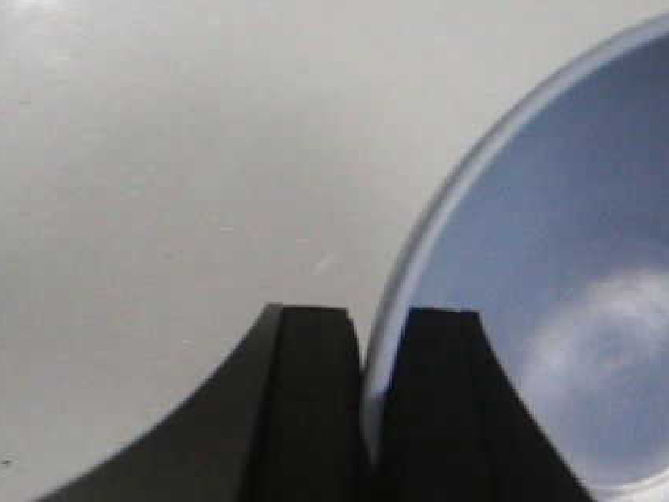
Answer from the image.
Query: From the camera's point of view, is the surface at (597, 287) more than 7.2 centimetres away? Return a boolean.
Result: true
Query: Depth estimate for the surface at (218, 474), please. [centimeters] A rough figure will do. Write numbers in words.
Result: eight centimetres
Query: Distance, the surface at (137, 313) to the surface at (539, 197)? [centimeters] A rough figure will do. Write numbers in words.
Result: eighteen centimetres
Query: Between the surface at (137, 313) and the surface at (598, 296), which is further from where the shot was taken?
Result: the surface at (137, 313)
Query: What's the camera depth reading for the surface at (40, 296)? [centimeters] A rough figure will do. Write numbers in words.
Result: twenty-nine centimetres
Query: What's the depth to the surface at (539, 197)? [centimeters] A rough figure will do. Write numbers in words.
Result: fifteen centimetres
